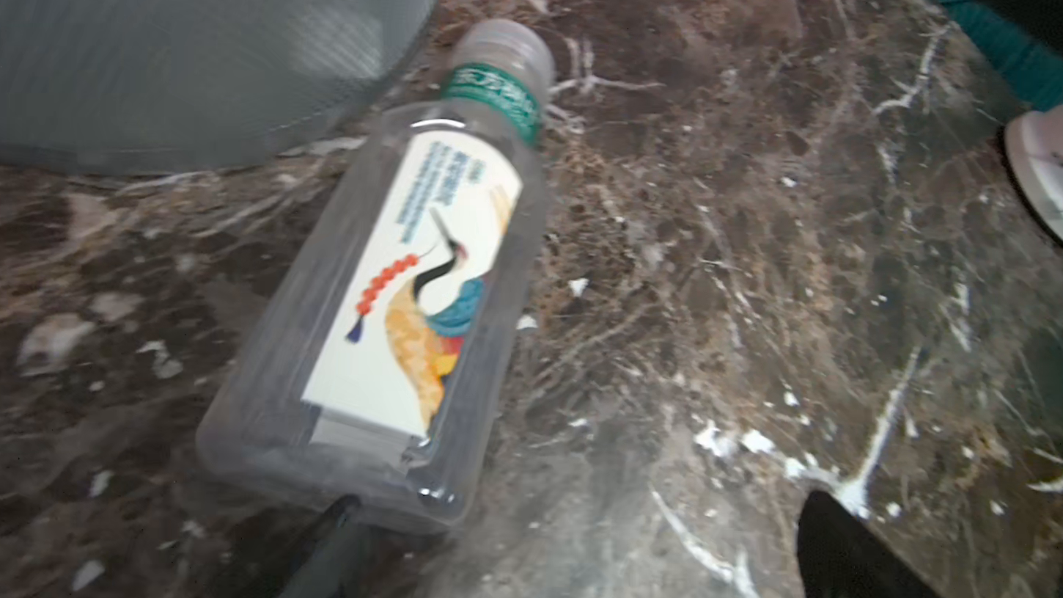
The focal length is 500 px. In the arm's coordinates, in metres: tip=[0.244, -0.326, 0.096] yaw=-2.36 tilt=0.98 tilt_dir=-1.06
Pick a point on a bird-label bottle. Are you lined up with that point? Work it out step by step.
Bird-label bottle: pixel (355, 400)
Going straight down, the gripper lands at: (478, 513)
Error right in the image: about -0.043 m
Error up in the image: about 0.021 m
Image right, in the arm's axes = (cos(yaw), sin(yaw)) = (cos(-2.36), sin(-2.36)) = (-0.710, -0.704)
Image up, in the arm's axes = (-sin(yaw), cos(yaw)) = (0.704, -0.710)
Move = error right * image right + error up * image up = -0.043 * (-0.710, -0.704) + 0.021 * (0.704, -0.710) = (0.045, 0.015) m
Goal = tip + move = (0.244, -0.326) + (0.045, 0.015) = (0.289, -0.311) m
Distance to move = sqrt(0.045^2 + 0.015^2) = 0.047 m
Lined up (within 0.02 m)? 0.047 >= 0.02, so no
